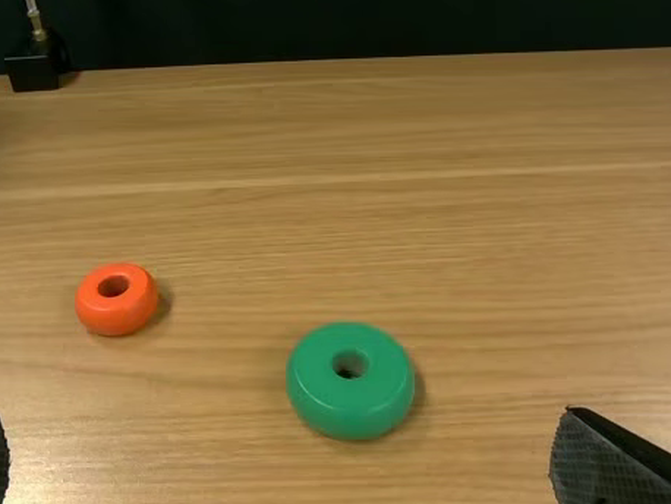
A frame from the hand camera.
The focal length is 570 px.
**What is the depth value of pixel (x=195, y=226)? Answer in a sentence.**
The estimated depth of pixel (x=195, y=226) from the camera is 370 millimetres.

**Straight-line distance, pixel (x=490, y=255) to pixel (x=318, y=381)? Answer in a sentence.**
Measured point to point, pixel (x=490, y=255) and pixel (x=318, y=381) are 154 millimetres apart.

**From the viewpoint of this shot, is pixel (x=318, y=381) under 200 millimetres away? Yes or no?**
no

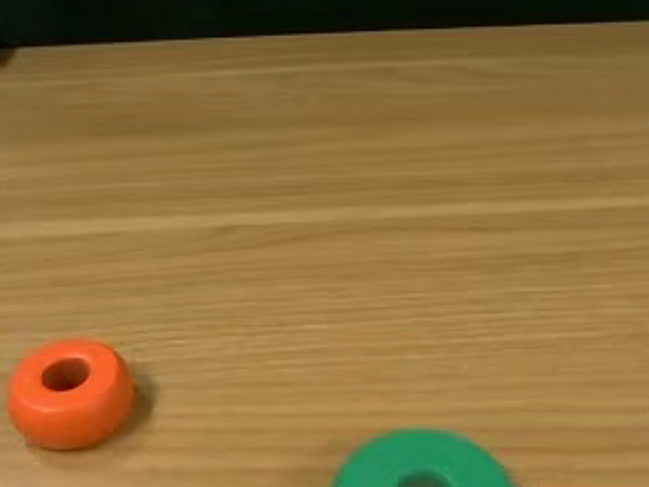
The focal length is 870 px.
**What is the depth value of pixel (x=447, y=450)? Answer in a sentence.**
The estimated depth of pixel (x=447, y=450) from the camera is 269 millimetres.

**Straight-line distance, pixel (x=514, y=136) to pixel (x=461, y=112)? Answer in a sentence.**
Measured point to point, pixel (x=514, y=136) and pixel (x=461, y=112) are 41 millimetres apart.

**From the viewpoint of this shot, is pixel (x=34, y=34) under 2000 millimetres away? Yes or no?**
yes

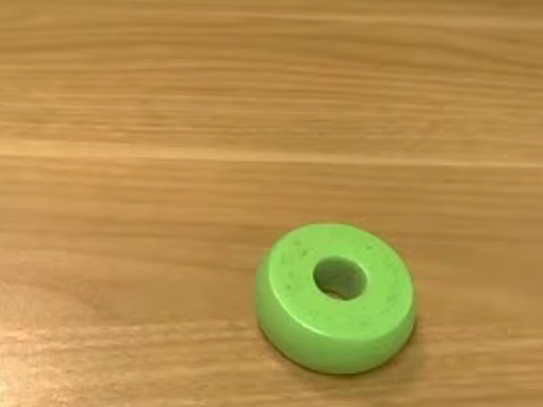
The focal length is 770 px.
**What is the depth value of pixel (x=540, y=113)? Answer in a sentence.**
The estimated depth of pixel (x=540, y=113) from the camera is 365 millimetres.

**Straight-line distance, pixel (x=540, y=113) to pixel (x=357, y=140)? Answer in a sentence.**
Measured point to point, pixel (x=540, y=113) and pixel (x=357, y=140) are 94 millimetres apart.

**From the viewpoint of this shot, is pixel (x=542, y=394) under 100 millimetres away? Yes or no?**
no

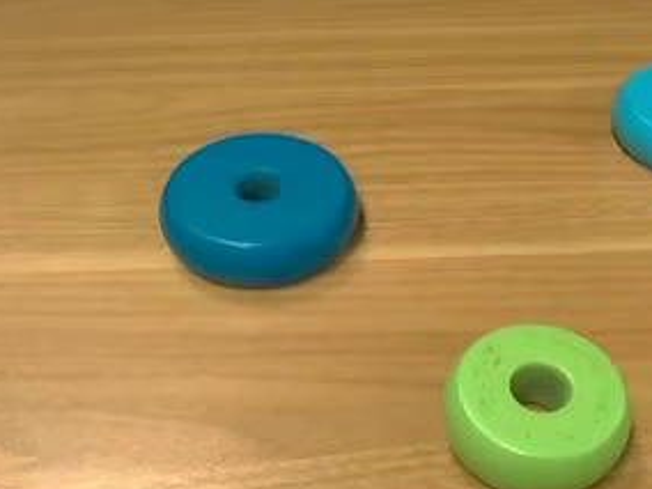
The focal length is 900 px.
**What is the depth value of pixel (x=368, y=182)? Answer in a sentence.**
The estimated depth of pixel (x=368, y=182) from the camera is 344 millimetres.

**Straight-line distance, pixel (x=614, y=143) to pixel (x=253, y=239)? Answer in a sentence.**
Measured point to point, pixel (x=614, y=143) and pixel (x=253, y=239) are 161 millimetres apart.

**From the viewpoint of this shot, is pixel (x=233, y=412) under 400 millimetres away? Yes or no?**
yes

